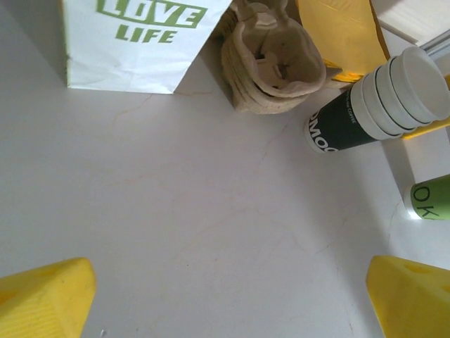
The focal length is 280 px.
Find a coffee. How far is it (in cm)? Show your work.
Location: (430, 199)
Edge pixels: (426, 181), (426, 219)
Size in the image = 219 - 181 = 38 px
True size ≈ 6.7 cm
Distance from the camera = focal length · true size / size in the image = 280 · 6.7 / 38 = 49.4 cm
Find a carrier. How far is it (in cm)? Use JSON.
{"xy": [274, 63], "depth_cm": 35.5}
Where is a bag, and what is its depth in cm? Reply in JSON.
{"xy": [133, 42], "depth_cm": 21.8}
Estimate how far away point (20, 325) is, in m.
0.063
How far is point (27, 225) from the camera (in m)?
0.228
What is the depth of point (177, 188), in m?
0.299
